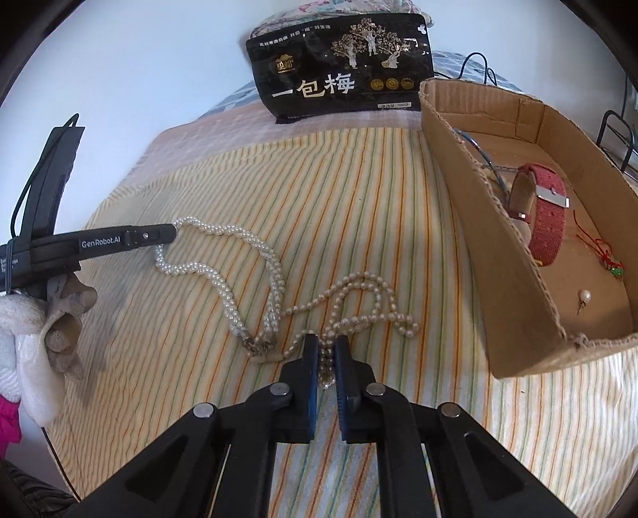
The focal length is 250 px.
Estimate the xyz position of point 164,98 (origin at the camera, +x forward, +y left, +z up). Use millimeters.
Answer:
(441, 442, 506)

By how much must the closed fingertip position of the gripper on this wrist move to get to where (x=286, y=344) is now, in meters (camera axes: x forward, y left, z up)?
(0.001, 0.020, 0.000)

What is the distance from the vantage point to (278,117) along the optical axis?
30.7 cm

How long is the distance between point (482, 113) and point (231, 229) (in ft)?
0.939

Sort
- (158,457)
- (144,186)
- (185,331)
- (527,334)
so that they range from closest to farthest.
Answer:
(158,457) → (527,334) → (185,331) → (144,186)

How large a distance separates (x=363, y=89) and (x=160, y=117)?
22.65 inches

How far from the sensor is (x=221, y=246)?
0.596 ft

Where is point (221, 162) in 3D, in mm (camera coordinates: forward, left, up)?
(266, 126, 145)

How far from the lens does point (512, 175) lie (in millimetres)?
153

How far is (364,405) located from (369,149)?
21.8 cm

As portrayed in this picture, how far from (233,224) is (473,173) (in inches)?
6.95

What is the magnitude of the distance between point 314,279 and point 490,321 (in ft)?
0.336

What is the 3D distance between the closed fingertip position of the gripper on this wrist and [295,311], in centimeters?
2.5

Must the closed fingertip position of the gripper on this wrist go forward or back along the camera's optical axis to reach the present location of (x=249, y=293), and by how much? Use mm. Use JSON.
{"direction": "forward", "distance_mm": 22}

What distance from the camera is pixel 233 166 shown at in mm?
252

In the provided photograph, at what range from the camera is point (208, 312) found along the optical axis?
0.499ft

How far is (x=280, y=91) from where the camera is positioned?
25.8 centimetres

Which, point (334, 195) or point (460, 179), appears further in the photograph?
point (334, 195)

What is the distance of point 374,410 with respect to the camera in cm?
7.0

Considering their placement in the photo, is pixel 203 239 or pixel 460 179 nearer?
pixel 460 179

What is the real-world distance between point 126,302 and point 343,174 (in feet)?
0.770

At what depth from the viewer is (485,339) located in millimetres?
105

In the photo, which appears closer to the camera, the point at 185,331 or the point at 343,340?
the point at 343,340

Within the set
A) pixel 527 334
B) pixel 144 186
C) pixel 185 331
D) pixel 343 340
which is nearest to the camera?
pixel 527 334

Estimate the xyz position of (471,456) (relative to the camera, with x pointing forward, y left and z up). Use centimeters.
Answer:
(4.6, -4.3, -5.1)

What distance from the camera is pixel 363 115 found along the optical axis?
10.38 inches

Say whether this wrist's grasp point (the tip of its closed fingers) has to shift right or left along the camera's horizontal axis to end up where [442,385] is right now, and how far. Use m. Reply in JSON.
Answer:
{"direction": "right", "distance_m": 0.057}
